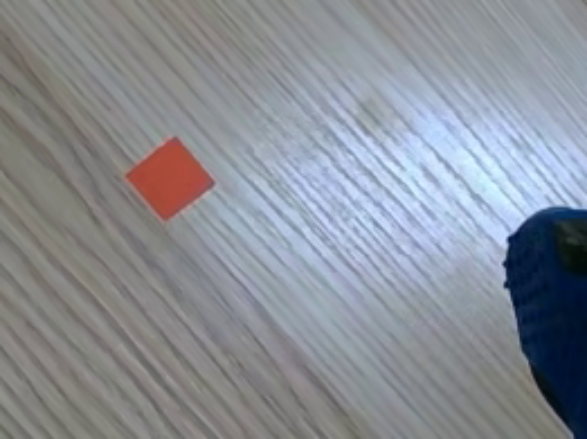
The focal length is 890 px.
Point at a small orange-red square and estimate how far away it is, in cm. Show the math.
Position in the image: (169, 178)
Edges: (146, 199), (195, 159)
Apparent span = √((195 − 146)² + (199 − 159)²) = 63 px
Real span ≈ 1.9 cm
Distance from the camera = focal length × real span ÷ apparent span = 890 × 1.9 ÷ 63 = 26.8 cm
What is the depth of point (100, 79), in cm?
26.7
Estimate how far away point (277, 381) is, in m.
0.269
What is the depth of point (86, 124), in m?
0.264
